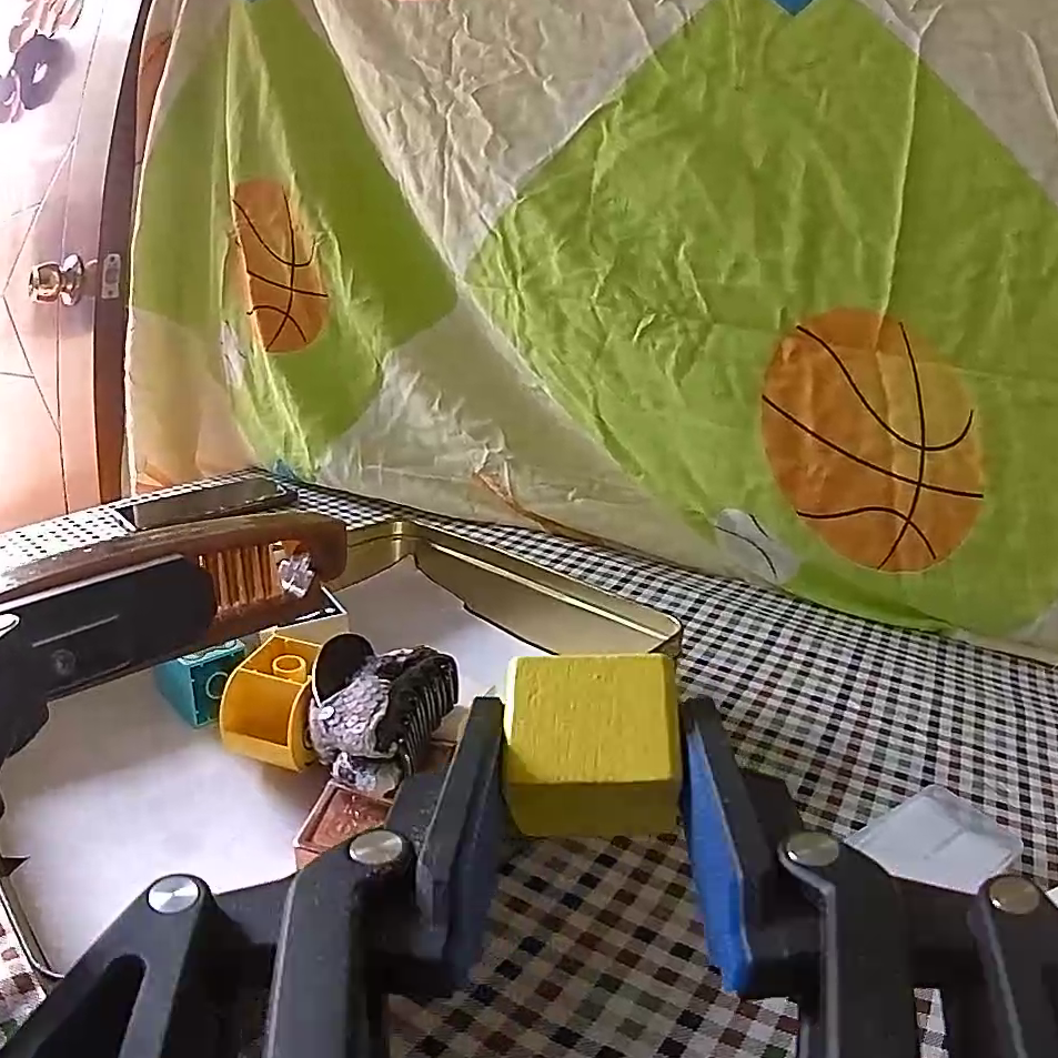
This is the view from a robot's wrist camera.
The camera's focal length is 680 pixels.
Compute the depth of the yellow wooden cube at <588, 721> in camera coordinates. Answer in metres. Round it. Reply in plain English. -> In camera coordinates, the yellow wooden cube at <588, 721> has a depth of 0.11 m.
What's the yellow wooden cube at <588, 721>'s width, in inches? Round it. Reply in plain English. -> Side to side, the width of the yellow wooden cube at <588, 721> is about 1 in.
